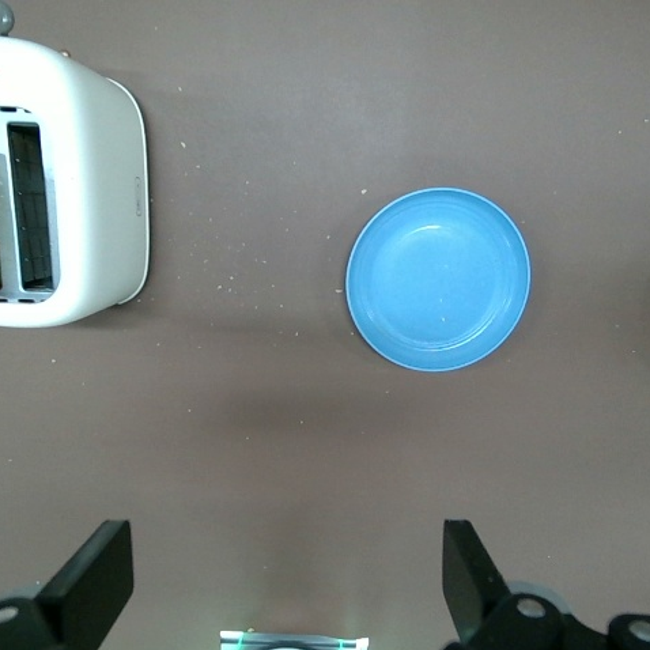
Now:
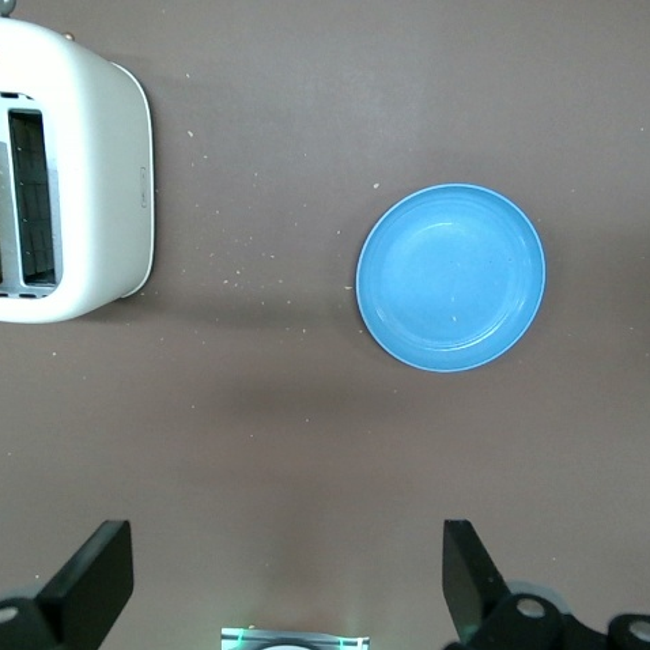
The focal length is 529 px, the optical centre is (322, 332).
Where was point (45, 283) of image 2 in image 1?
[43, 288]
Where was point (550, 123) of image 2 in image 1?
[530, 127]
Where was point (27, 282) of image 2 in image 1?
[26, 287]
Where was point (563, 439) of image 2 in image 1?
[554, 437]
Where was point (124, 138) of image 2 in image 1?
[118, 148]
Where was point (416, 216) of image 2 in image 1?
[403, 220]
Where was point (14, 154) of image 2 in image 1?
[12, 165]
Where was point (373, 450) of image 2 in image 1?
[367, 451]
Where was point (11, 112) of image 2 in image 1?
[10, 125]
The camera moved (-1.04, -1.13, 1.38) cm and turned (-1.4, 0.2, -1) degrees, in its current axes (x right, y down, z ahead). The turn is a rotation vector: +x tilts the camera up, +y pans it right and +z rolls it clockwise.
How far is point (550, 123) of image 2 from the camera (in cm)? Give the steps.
Match in image 1: (530, 127)
Lens distortion: small
With the camera's turn undone = (530, 127) rotated by (1.4, -0.2, 1) degrees = (534, 116)
Parallax in x = 534 - 550 = -16 px
Pixels from centre = 534 - 322 = 212 px
Depth = (focal length · move right - pixels from centre · move ahead) / parallax = (529 · (-1.04) - 212 · 1.38) / (-16) = (-550.16 - 292.56) / (-16) = -842.72 / (-16) = 52.7 cm
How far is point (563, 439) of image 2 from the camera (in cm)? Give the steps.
Match in image 1: (554, 437)
Lens distortion: small
With the camera's turn undone = (554, 437) rotated by (1.4, -0.2, 1) degrees = (549, 427)
Parallax in x = 549 - 563 = -14 px
Pixels from centre = 549 - 322 = 227 px
Depth = (focal length · move right - pixels from centre · move ahead) / parallax = (529 · (-1.04) - 227 · 1.38) / (-14) = (-550.16 - 313.26) / (-14) = -863.42 / (-14) = 61.7 cm
